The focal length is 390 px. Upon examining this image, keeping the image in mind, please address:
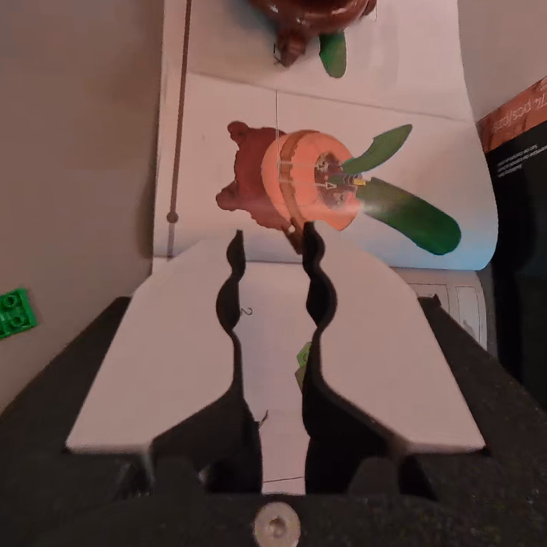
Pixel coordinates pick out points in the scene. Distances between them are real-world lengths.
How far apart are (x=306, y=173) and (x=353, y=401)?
0.139 meters

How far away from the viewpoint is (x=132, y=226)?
0.174 metres

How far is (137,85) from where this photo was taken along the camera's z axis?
0.598 feet

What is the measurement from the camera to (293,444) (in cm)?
18.0

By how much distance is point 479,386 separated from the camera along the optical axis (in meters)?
0.072

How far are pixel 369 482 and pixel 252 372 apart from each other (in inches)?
4.87

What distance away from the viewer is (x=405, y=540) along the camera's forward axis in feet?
0.161

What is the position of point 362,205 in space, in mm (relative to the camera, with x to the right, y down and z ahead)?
(44, -34, 190)

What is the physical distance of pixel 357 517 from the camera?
2.02 inches

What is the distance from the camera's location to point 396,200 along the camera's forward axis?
0.195 m

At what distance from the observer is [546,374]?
0.620 feet

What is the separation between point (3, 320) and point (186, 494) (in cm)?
13.4

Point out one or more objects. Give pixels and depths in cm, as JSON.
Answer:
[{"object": "loose bright green plate", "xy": [5, 313], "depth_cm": 15.5}, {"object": "open instruction booklet", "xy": [393, 108], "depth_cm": 21.8}]

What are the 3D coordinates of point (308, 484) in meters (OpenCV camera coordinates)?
(0.016, 0.095, 0.180)
